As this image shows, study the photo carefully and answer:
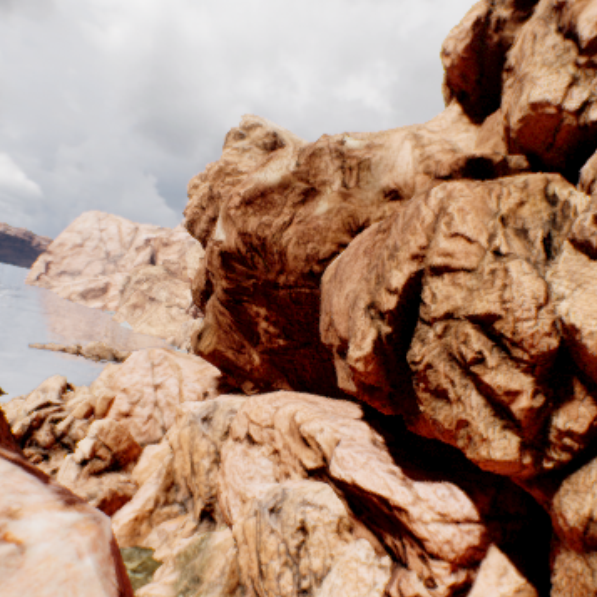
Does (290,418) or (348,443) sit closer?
(348,443)

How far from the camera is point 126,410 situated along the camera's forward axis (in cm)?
4083

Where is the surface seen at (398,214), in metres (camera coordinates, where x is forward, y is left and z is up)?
(20.43, -3.70, 3.10)

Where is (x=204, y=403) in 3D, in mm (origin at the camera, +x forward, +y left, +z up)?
(35450, 6375, -7128)

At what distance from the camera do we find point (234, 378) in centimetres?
3606

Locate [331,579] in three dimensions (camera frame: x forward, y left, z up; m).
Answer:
(21.15, -1.28, -11.23)

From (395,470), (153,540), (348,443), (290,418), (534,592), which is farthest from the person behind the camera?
(153,540)

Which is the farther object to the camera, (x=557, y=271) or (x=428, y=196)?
(x=428, y=196)

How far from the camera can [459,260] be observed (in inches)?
624

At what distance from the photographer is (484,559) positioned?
1836cm

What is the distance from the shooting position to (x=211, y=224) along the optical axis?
71.6 metres

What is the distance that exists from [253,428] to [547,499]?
51.0 ft

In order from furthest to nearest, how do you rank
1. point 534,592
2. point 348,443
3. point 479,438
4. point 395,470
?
point 348,443, point 395,470, point 534,592, point 479,438

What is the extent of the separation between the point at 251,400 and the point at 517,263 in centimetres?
2029

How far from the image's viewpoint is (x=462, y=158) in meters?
20.0

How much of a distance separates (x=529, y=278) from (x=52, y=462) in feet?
117

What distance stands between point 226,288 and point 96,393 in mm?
18812

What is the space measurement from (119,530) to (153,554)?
2577 millimetres

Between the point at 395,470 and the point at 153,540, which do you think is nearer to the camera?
the point at 395,470

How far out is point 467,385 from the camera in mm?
15631

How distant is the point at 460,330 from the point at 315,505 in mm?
11187

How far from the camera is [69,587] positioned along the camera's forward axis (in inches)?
320

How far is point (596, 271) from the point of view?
13.3 metres
